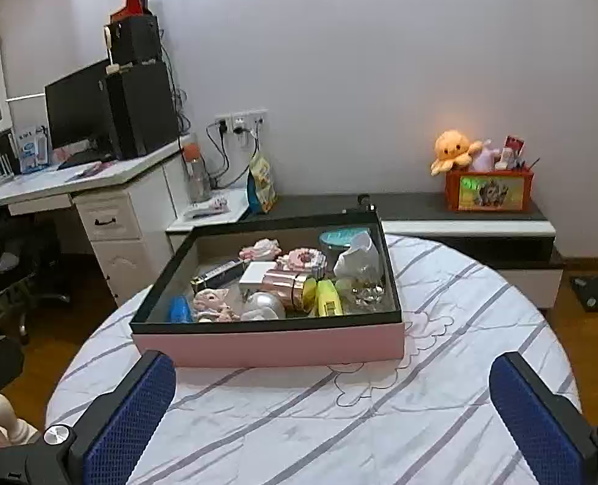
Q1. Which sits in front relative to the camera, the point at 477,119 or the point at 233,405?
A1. The point at 233,405 is closest.

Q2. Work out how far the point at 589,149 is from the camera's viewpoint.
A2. About 1.22m.

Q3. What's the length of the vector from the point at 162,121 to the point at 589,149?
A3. Roughly 1.83m.

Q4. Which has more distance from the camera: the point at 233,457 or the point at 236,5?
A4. The point at 236,5, I'd say.

